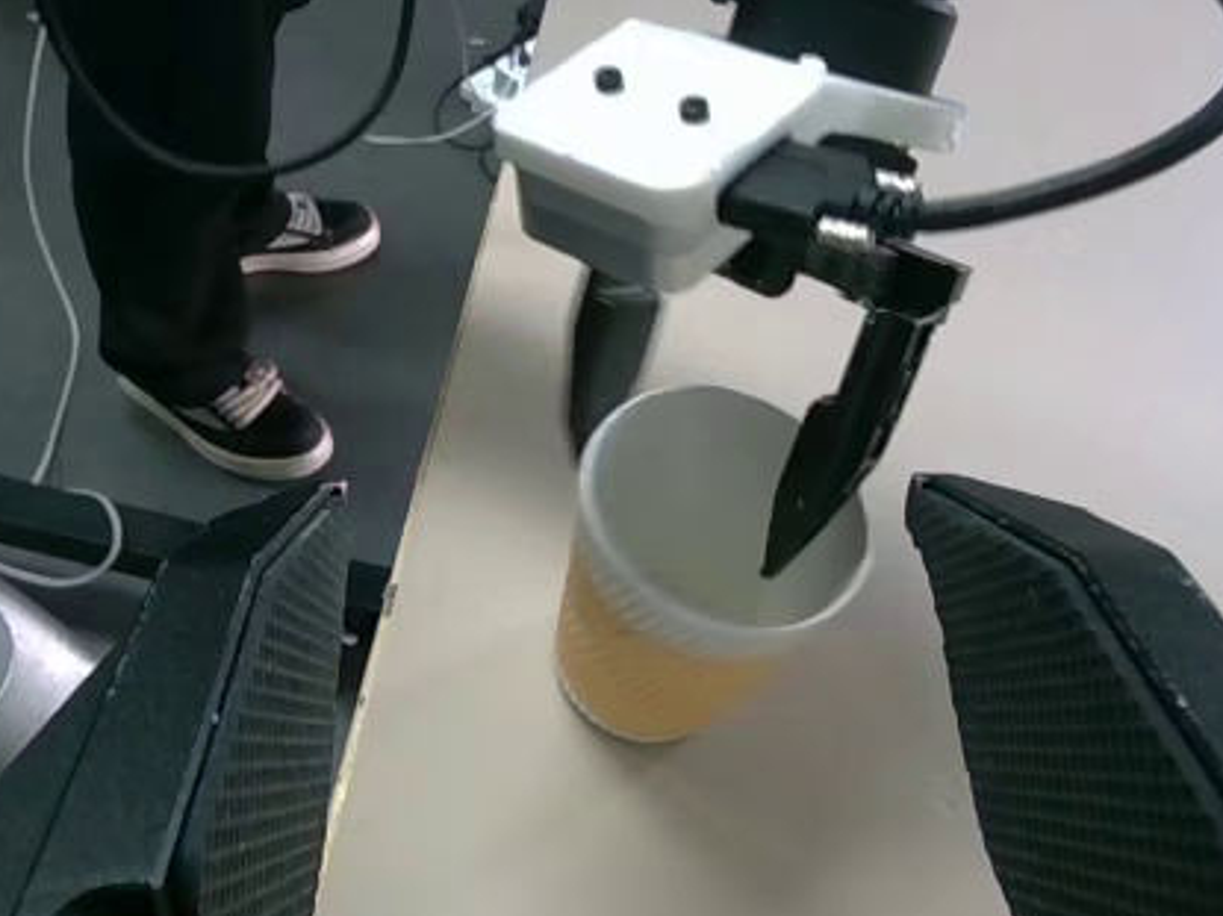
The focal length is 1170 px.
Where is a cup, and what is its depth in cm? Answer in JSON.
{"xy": [676, 631], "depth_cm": 25.3}
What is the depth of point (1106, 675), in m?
0.07
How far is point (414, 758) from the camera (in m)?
0.32
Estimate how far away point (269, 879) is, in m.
0.07
